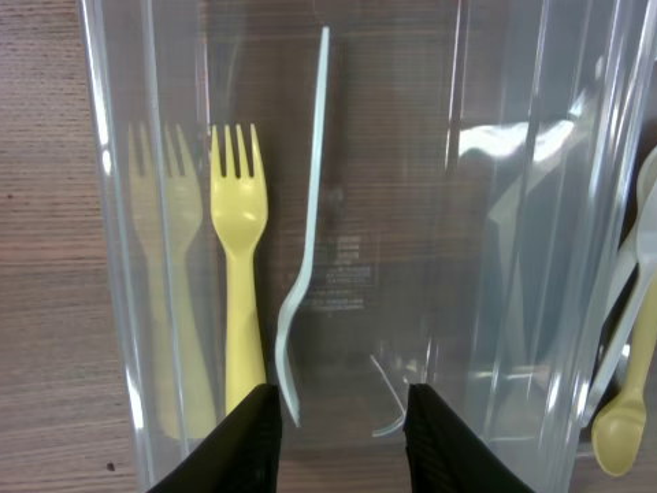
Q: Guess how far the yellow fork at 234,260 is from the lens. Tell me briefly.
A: That's 20.6 cm.
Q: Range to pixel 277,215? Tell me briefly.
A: I'd say 21.6 cm.
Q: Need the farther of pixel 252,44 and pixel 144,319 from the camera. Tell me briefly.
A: Pixel 144,319 lies farther out.
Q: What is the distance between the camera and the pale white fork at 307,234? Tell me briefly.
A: The pale white fork at 307,234 sits about 22.0 cm away.
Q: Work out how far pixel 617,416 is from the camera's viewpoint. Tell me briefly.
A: The camera is 25.3 cm from pixel 617,416.
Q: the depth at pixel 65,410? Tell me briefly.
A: Estimated at 23.5 cm.
